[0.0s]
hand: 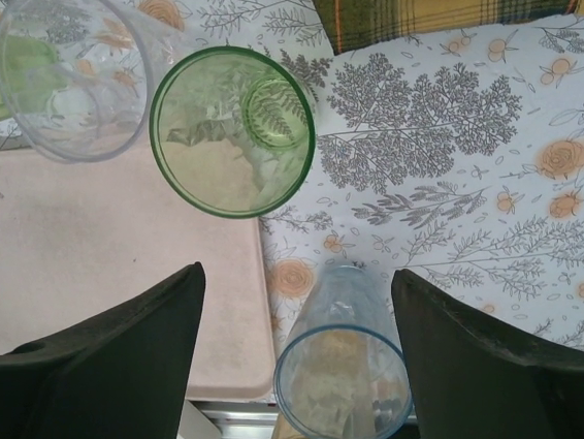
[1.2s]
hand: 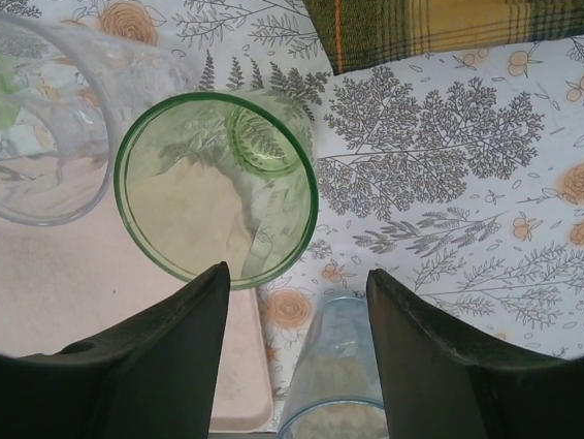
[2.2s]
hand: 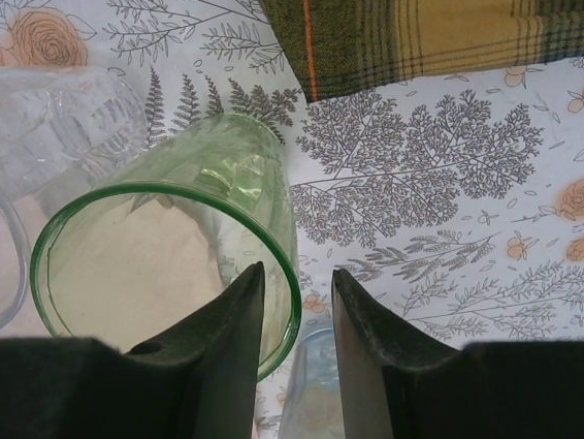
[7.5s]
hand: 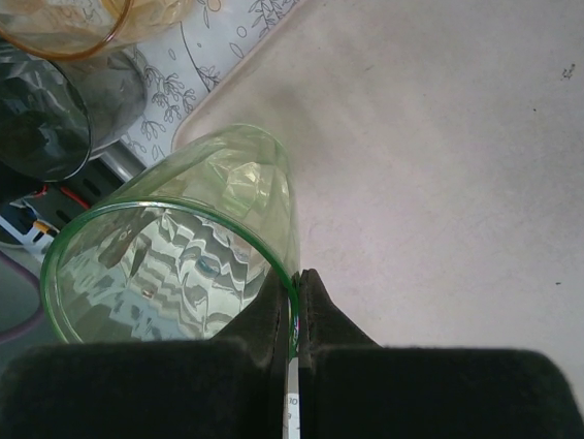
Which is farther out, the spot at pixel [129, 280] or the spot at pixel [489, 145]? Farther: the spot at pixel [489, 145]
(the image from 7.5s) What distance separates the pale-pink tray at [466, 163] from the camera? The pale-pink tray at [466, 163] sits about 10.0 inches away.
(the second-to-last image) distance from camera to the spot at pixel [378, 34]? Looks like 6.9 inches.
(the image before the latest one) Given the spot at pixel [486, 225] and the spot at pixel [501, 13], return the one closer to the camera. The spot at pixel [501, 13] is closer to the camera.
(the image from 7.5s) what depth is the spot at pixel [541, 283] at It's roughly 11.0 inches from the lens.
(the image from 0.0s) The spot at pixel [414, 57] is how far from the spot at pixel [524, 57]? It comes to 3.1 inches.
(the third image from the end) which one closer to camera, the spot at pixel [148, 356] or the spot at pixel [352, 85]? I'd say the spot at pixel [148, 356].
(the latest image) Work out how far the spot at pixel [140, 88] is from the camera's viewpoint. Somewhere near 10.4 inches.
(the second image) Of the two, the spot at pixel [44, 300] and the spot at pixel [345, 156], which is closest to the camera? The spot at pixel [345, 156] sits closer.
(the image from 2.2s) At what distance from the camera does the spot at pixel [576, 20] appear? It's roughly 6.1 inches from the lens.
